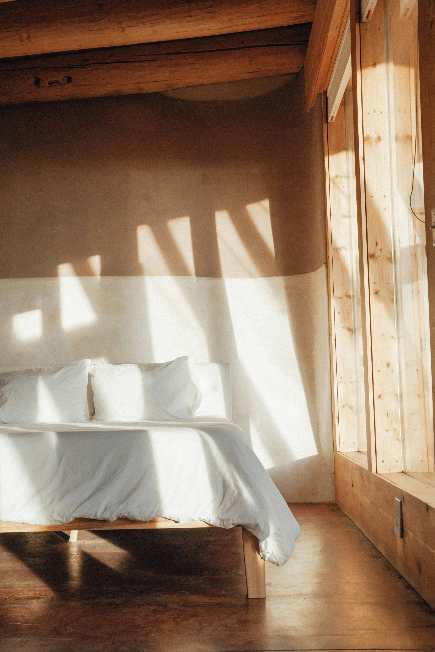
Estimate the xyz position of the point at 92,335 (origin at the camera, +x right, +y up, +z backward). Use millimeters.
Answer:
(-940, -70, -3803)

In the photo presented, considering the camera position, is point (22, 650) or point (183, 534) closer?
point (22, 650)

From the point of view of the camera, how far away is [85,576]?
2.14 m

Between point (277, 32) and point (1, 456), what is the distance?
3374 mm

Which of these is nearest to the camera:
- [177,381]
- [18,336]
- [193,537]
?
[193,537]

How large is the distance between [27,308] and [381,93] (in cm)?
282

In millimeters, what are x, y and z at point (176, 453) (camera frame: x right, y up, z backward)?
(-156, -491, -1941)

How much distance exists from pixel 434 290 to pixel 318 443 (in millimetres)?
2152

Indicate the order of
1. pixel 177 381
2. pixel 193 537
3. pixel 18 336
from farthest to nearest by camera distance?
pixel 18 336 > pixel 177 381 > pixel 193 537

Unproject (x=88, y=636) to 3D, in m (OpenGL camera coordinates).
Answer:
(-0.41, -0.99, -1.61)

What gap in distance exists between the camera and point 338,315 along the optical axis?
350 centimetres

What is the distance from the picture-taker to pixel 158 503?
191cm

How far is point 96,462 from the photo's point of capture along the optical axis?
1.94 m

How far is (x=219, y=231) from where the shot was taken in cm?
381

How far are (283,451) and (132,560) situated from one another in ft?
5.03

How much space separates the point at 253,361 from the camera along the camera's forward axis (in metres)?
3.69

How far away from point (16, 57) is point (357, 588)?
409 centimetres

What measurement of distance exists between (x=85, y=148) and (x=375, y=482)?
3174mm

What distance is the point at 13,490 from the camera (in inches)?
76.0

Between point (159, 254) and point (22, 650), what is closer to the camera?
point (22, 650)

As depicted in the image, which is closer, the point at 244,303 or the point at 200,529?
the point at 200,529

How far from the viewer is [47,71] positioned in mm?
3871

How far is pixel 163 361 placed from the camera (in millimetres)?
3754
